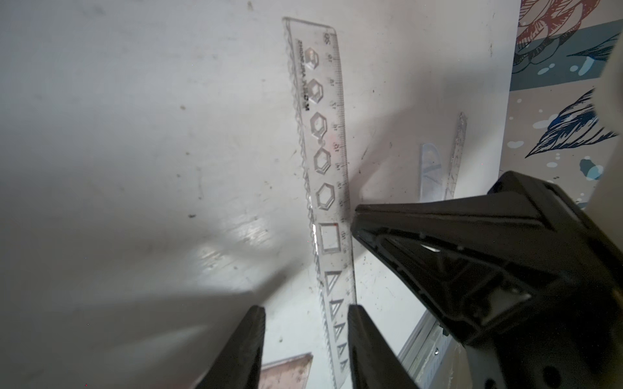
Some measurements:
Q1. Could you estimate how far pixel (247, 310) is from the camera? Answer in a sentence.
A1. That's 9.6 cm.

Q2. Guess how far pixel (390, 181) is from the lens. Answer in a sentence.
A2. I'd say 16.4 cm.

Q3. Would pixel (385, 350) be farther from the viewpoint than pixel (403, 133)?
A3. No

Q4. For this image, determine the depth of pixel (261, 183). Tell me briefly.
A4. Around 9.2 cm.

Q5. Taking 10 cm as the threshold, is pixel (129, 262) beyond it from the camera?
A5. No

